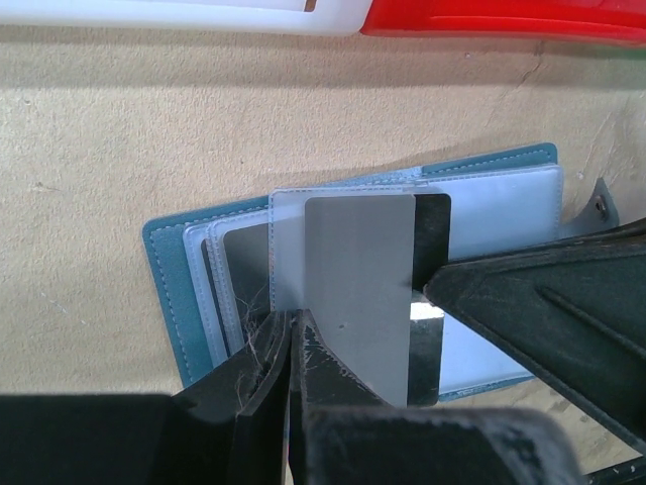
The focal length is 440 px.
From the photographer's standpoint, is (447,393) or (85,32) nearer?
(85,32)

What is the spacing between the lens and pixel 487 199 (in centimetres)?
16.4

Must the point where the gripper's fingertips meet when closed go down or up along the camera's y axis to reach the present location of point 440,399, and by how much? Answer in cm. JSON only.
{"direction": "down", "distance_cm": 4.4}

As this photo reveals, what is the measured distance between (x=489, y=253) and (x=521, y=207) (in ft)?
0.07

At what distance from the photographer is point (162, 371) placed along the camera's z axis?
154 mm

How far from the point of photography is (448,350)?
0.568 ft

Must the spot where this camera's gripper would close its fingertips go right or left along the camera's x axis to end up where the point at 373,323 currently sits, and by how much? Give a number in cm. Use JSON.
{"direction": "right", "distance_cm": 3.0}

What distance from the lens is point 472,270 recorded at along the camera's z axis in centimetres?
14.6

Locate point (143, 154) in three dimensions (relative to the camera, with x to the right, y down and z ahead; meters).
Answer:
(-0.056, -0.028, 0.134)

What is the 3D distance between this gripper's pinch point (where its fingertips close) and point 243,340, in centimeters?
2.0

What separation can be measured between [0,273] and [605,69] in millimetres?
240

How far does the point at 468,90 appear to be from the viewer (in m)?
0.17

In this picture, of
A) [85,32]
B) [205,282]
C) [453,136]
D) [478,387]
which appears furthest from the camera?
[478,387]

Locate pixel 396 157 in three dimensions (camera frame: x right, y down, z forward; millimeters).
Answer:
(27, -32, 163)

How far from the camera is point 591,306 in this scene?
133 millimetres

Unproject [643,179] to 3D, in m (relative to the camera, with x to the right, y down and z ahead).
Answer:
(0.153, -0.030, 0.209)

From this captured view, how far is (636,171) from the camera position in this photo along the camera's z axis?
0.676 feet

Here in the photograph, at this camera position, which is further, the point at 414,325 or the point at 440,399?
the point at 440,399

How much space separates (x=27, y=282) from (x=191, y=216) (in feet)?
0.18

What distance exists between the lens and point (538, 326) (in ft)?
0.46

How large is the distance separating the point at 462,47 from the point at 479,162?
0.04 m

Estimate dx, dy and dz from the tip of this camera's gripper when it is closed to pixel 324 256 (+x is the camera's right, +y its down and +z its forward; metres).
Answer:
(0.011, -0.022, 0.004)

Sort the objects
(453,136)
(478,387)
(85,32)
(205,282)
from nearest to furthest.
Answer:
(85,32) < (205,282) < (453,136) < (478,387)

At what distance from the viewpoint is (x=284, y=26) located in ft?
0.36

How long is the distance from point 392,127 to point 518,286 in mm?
70

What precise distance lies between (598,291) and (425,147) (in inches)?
2.98

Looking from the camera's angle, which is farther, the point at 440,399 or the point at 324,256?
the point at 440,399
